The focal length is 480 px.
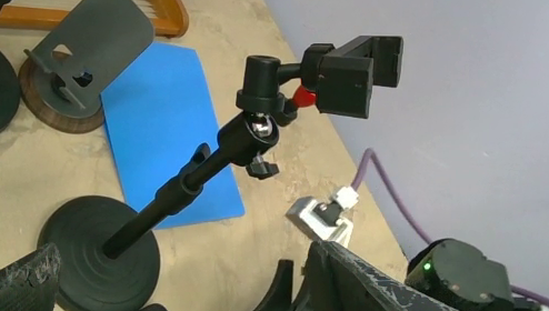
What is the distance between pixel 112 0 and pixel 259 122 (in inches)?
8.61

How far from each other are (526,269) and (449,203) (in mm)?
143

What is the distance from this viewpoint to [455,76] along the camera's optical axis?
773mm

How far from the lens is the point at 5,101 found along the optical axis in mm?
389

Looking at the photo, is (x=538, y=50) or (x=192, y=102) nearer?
(x=192, y=102)

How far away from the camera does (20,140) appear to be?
0.40 metres

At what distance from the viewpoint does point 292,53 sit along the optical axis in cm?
86.0

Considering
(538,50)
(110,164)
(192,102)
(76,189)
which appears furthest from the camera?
(538,50)

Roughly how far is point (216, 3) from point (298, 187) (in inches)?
12.39

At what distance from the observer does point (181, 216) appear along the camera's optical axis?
0.49 m

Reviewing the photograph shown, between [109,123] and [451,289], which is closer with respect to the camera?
[451,289]

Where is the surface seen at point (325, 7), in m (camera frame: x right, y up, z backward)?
(0.086, 0.262, -0.872)

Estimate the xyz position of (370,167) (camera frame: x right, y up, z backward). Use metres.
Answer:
(0.165, -0.021, -0.866)

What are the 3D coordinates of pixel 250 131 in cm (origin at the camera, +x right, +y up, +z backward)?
(-1.4, 1.3, -26.5)

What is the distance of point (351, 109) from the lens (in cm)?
22.3

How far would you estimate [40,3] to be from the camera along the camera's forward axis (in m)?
0.49

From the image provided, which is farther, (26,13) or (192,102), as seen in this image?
(192,102)

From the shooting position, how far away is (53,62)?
0.40m

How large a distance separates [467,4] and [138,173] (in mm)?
558

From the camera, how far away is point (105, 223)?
0.41 metres

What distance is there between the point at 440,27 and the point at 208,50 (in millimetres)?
365

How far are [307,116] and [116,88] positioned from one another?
1.207 ft

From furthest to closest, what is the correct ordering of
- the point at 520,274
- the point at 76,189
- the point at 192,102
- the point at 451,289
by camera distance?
the point at 520,274 > the point at 192,102 > the point at 76,189 > the point at 451,289
